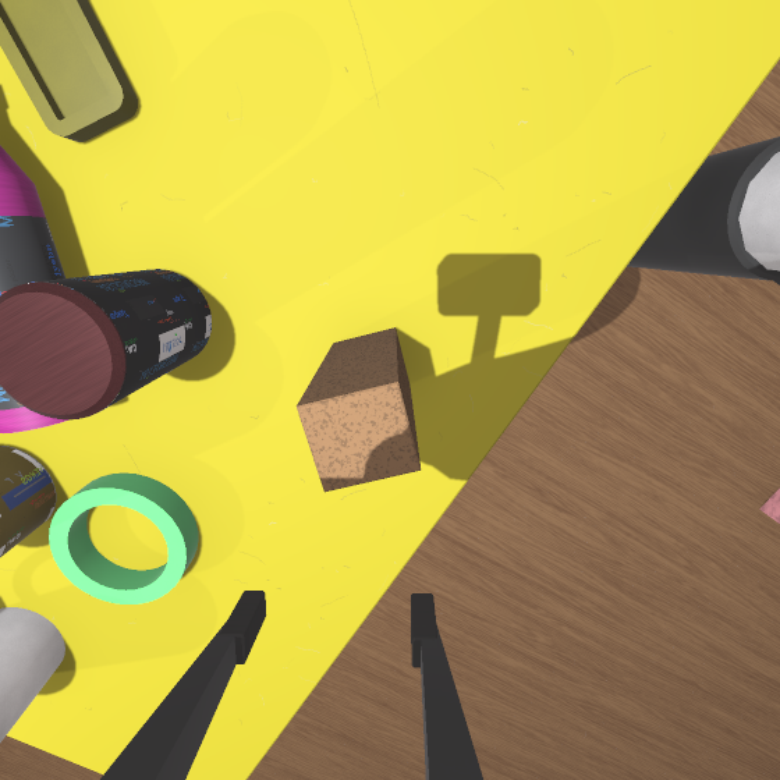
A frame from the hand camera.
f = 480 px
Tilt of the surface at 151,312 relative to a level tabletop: 90 degrees
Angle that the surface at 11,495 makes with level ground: 90 degrees
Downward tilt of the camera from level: 73 degrees
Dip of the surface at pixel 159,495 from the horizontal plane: 89 degrees
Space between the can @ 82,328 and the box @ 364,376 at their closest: 8.5 cm
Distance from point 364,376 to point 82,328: 12.9 cm
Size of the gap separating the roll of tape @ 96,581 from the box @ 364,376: 15.9 cm
